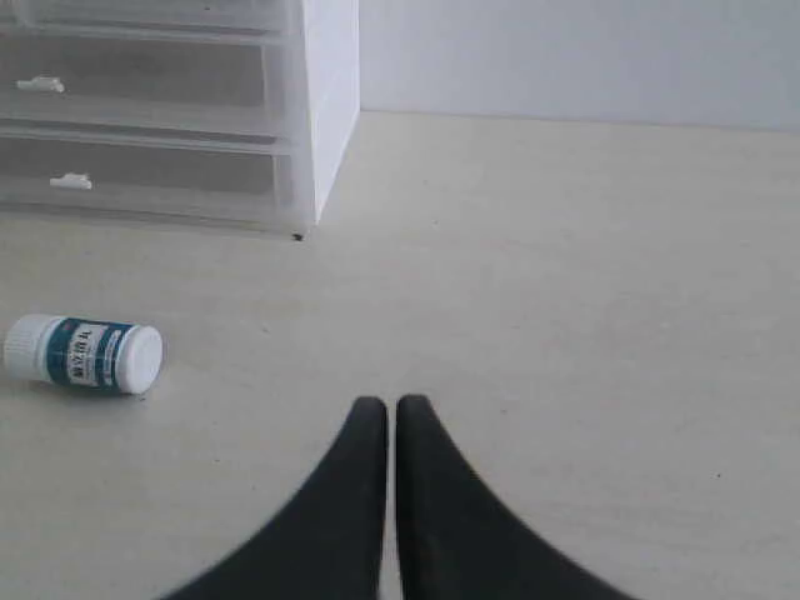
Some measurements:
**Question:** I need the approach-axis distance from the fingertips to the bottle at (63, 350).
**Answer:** Only counting the approach direction, the bottle at (63, 350) is forward of the fingertip plane by 18.7 cm.

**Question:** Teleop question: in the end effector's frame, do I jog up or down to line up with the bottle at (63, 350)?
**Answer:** In the end effector's frame, the vertical direction toward the bottle at (63, 350) is down.

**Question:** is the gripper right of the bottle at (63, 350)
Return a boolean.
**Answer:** true

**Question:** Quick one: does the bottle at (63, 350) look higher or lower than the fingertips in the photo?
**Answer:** The bottle at (63, 350) is higher in the photo.

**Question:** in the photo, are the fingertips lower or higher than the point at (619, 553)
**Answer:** The fingertips are higher in the photo.

